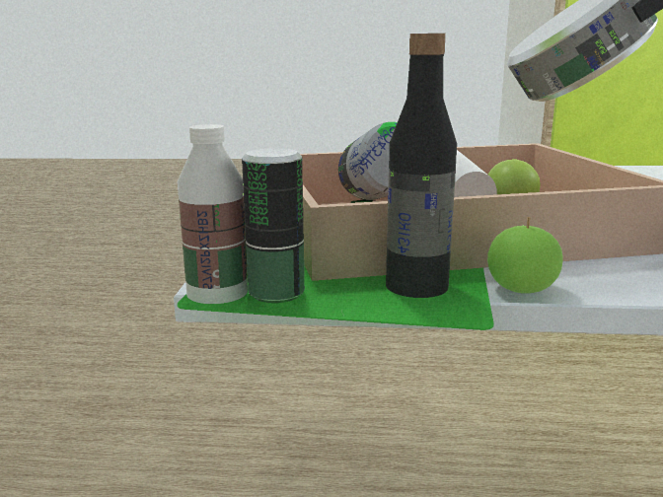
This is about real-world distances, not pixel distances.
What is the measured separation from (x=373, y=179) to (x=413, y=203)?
172mm

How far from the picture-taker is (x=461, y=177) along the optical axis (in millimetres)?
743

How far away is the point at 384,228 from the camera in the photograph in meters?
0.615

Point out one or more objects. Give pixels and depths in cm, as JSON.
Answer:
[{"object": "can", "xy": [577, 46], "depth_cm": 36.3}, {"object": "bottle", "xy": [421, 178], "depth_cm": 54.0}]

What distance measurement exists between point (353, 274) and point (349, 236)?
4.1 centimetres

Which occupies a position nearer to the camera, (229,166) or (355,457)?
(229,166)

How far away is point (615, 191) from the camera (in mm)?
655

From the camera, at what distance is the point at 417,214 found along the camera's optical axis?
55.1cm

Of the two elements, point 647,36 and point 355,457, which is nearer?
point 647,36

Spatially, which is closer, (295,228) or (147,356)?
(295,228)

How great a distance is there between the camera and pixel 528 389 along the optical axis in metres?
1.780

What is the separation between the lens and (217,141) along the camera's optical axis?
53.5 centimetres

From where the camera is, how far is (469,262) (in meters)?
0.647

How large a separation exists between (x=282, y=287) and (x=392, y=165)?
14.7 centimetres

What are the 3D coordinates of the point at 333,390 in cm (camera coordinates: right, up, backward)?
(0.6, -40.3, -177.1)

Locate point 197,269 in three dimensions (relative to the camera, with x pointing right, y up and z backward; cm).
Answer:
(-12.0, -1.9, -55.5)

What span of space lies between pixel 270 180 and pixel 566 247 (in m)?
0.335

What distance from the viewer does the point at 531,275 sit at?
1.831ft
